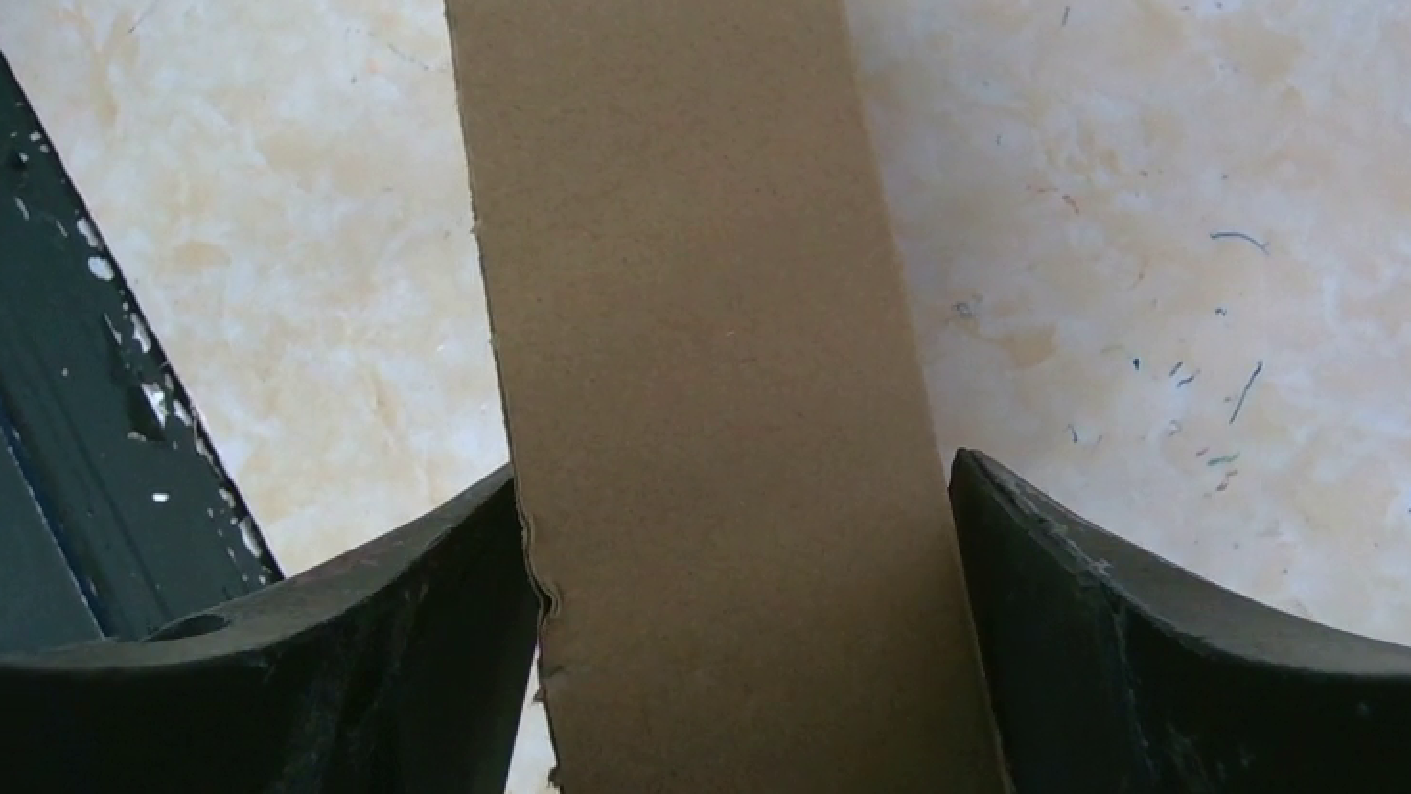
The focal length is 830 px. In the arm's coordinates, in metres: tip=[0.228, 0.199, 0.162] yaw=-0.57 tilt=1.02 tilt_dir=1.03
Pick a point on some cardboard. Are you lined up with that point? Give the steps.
Cardboard: at (765, 683)
Where the gripper would land if it went straight down: (758, 468)
Offset right in the image ≈ 0.004 m
Offset up in the image ≈ -0.030 m
Image right, in the arm's axes = (cos(yaw), sin(yaw)) = (cos(-0.57), sin(-0.57)) = (0.842, -0.540)
Image up, in the arm's axes = (-sin(yaw), cos(yaw)) = (0.540, 0.842)
Move = offset right × image right + offset up × image up = 0.004 × (0.842, -0.540) + (-0.030) × (0.540, 0.842) = (-0.013, -0.027) m
New position = tip + move = (0.228, 0.199) + (-0.013, -0.027) = (0.215, 0.172) m
Length of the move = √((-0.013)² + (-0.027)²) = 0.030 m
Lined up (within 0.02 m)? 0.030 ≥ 0.02, so no
